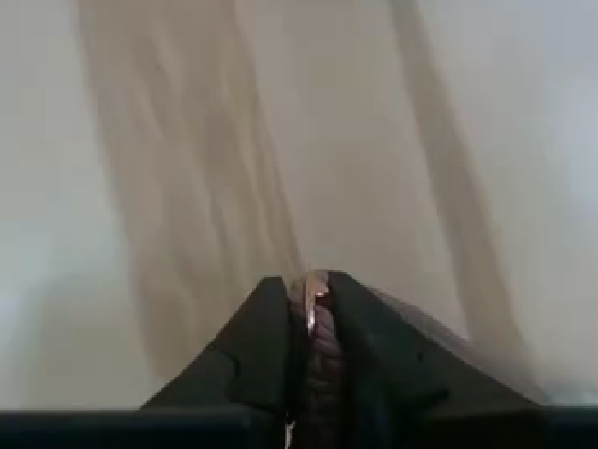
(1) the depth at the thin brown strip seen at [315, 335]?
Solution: Somewhere near 0.09 metres.
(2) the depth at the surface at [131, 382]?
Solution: Somewhere near 0.14 metres.
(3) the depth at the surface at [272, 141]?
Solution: Somewhere near 0.15 metres.
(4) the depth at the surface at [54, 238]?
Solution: Somewhere near 0.14 metres.
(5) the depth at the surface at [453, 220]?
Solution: Somewhere near 0.16 metres.
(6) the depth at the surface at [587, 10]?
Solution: Somewhere near 0.17 metres.
